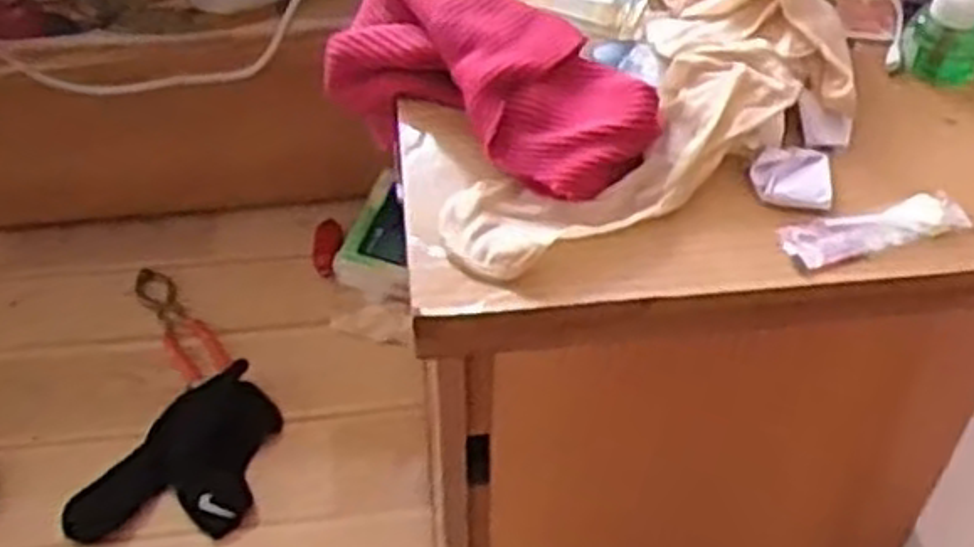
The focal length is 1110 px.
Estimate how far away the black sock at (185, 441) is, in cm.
94.4
